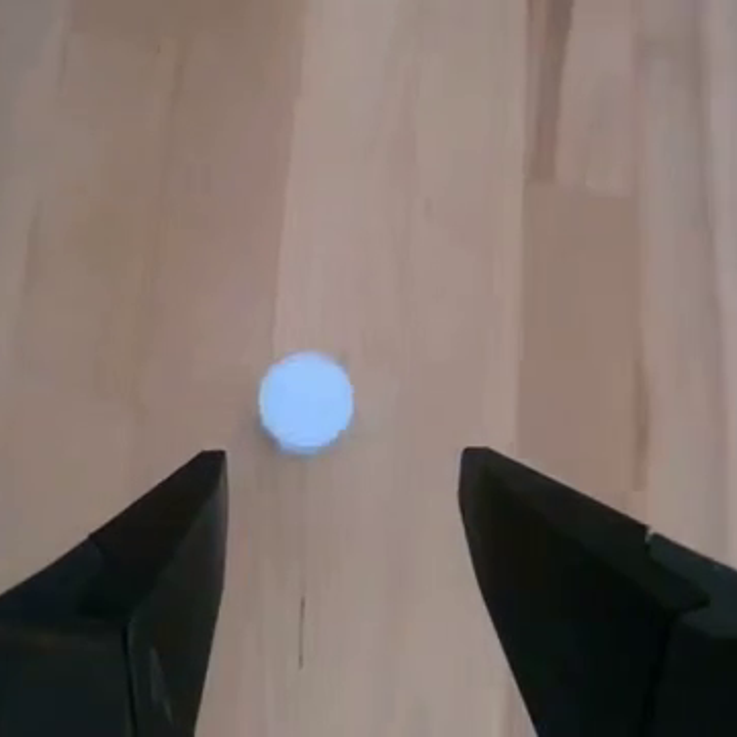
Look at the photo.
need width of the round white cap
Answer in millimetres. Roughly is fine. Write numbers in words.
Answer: Twenty-seven millimetres.
